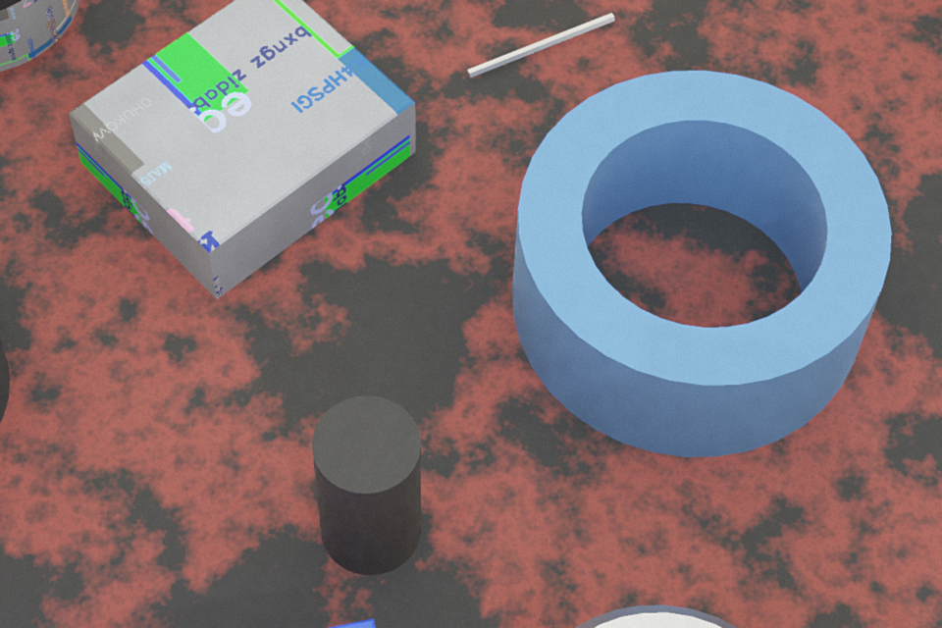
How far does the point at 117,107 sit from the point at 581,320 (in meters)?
0.174

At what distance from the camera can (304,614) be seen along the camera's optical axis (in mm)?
621

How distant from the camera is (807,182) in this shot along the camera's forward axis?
650 millimetres

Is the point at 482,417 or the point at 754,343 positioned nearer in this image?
the point at 754,343

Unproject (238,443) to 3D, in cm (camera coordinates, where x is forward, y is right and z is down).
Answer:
(64.9, -7.3, 4.1)

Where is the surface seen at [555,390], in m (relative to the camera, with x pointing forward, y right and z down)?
(0.655, 0.027, 0.024)

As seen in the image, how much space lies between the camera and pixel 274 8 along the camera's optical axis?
27.46 inches

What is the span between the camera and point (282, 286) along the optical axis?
2.225ft

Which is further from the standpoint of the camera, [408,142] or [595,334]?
[408,142]

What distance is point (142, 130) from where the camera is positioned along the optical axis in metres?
0.671

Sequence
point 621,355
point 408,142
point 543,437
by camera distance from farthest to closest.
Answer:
1. point 408,142
2. point 543,437
3. point 621,355

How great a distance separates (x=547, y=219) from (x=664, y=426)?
2.88 inches

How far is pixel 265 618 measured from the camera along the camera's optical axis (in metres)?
0.620

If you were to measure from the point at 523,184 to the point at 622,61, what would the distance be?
10.4cm

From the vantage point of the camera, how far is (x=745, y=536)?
25.07 inches

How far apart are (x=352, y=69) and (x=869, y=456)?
0.690 feet

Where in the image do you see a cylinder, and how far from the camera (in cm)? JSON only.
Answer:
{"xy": [368, 484], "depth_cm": 57.9}

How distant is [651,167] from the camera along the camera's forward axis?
0.675m
